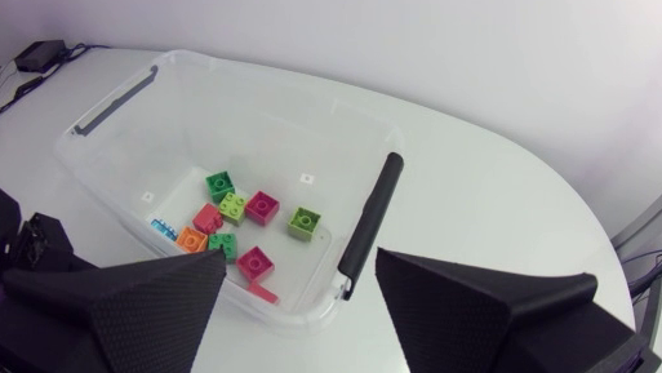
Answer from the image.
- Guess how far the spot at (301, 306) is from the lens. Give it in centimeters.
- About 31.3 cm.
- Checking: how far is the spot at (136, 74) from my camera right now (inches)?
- It's roughly 10.2 in from the lens.
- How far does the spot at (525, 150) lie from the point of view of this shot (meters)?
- Around 0.570 m.
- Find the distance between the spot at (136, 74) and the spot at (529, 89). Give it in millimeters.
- roughly 680 mm
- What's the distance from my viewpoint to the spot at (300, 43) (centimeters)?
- Estimated at 54.3 cm.
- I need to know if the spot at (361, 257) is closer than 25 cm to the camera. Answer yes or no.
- yes
